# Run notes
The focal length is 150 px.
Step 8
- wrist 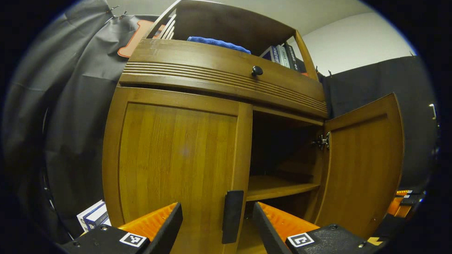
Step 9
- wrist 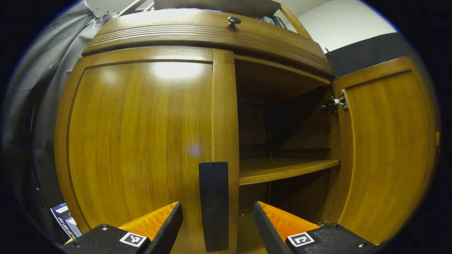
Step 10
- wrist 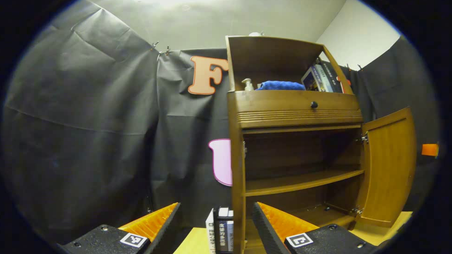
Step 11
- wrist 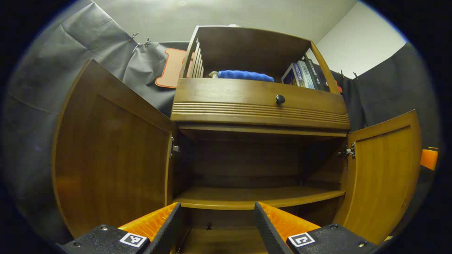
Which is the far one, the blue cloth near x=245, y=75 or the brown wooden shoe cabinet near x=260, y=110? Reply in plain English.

Between the blue cloth near x=245, y=75 and the brown wooden shoe cabinet near x=260, y=110, the greater distance from the camera belongs to the blue cloth.

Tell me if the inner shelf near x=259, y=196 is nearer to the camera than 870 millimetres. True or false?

True

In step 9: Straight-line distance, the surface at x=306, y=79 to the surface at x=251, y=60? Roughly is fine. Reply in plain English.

Measured point to point, the surface at x=306, y=79 and the surface at x=251, y=60 are 146 millimetres apart.

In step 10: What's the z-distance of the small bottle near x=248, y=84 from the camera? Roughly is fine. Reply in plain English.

Relative to the camera, the small bottle near x=248, y=84 sits at a depth of 685 millimetres.

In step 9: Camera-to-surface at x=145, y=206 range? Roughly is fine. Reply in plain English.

The distance between the lens and the surface at x=145, y=206 is 127 millimetres.

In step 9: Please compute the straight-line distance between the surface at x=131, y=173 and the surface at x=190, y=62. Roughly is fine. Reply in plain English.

The actual distance between the surface at x=131, y=173 and the surface at x=190, y=62 is close to 170 millimetres.

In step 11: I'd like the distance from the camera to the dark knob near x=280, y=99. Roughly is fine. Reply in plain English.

Measured from the camera, the dark knob near x=280, y=99 is 347 millimetres away.

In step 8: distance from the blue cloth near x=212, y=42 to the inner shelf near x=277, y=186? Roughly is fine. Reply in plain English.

The estimated distance from the inner shelf near x=277, y=186 to the blue cloth near x=212, y=42 is 468 millimetres.

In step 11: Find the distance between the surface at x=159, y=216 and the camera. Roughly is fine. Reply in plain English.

The distance from the camera to the surface at x=159, y=216 is 99 millimetres.

